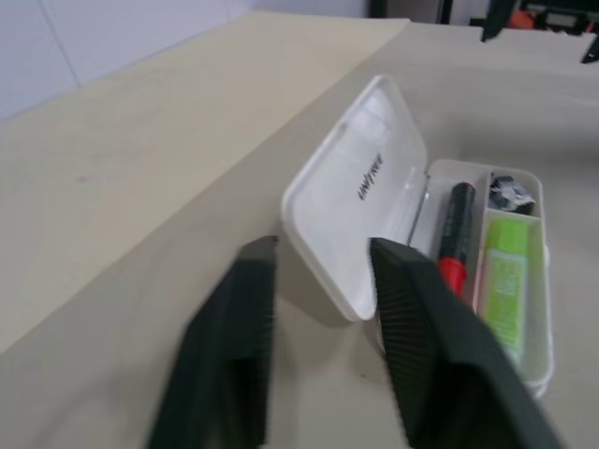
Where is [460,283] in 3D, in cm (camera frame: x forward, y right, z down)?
(21.9, 9.7, 3.5)

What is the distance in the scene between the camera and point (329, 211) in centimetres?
19.1

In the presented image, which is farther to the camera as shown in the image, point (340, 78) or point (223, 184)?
point (340, 78)

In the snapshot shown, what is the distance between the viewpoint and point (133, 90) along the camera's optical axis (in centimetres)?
52.4

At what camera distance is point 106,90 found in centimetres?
53.0

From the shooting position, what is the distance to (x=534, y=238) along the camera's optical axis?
239mm

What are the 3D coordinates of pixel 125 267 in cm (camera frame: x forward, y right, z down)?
(26.0, -12.3, 3.0)

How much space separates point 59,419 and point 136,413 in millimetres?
38

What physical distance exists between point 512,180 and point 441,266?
0.372 ft

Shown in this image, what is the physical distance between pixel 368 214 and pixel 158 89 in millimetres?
426

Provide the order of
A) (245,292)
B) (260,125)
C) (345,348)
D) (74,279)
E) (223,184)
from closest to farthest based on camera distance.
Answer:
(245,292), (345,348), (74,279), (223,184), (260,125)

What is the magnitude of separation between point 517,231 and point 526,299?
5.1 cm

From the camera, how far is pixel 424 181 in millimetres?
304

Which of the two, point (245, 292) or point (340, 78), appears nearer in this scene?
point (245, 292)

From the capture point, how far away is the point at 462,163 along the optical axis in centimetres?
30.3

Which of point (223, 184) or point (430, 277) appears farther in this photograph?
point (223, 184)

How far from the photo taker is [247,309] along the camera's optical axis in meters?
0.07

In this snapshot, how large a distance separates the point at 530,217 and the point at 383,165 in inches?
4.17

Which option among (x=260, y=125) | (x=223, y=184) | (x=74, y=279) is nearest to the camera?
(x=74, y=279)

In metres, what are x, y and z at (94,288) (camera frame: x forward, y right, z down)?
(0.246, -0.137, 0.043)

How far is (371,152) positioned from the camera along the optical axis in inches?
9.48

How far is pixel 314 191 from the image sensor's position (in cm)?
18.2

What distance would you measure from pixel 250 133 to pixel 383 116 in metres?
0.18
